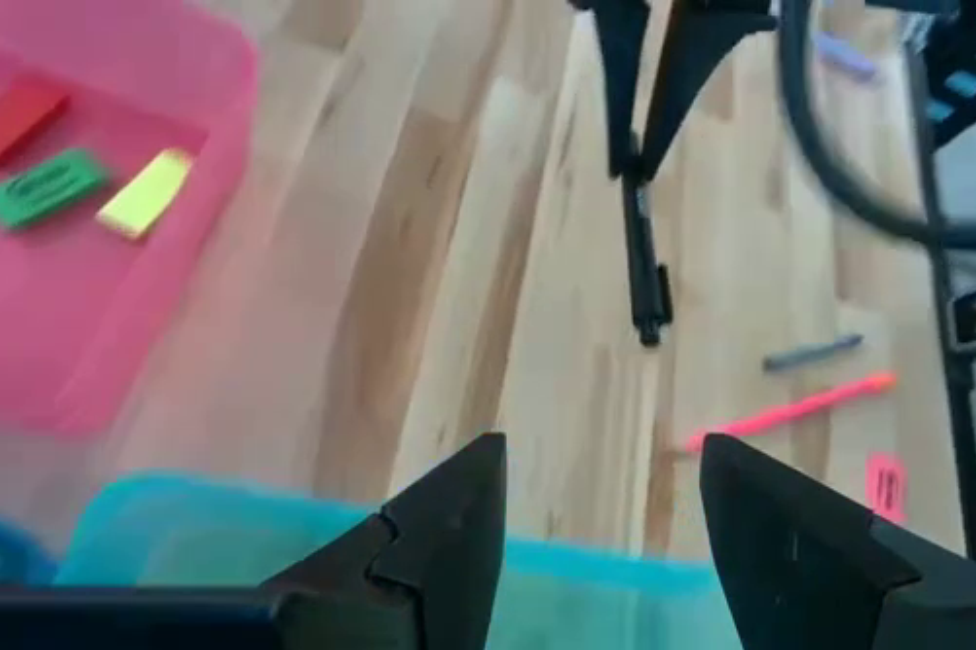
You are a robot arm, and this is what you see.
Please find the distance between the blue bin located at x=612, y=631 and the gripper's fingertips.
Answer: 22.8 cm
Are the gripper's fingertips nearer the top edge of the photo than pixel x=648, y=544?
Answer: yes
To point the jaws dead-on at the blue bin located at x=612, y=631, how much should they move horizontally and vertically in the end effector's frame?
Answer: right: 1.6 cm, down: 17.5 cm
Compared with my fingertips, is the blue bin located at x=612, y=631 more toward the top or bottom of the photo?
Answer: bottom
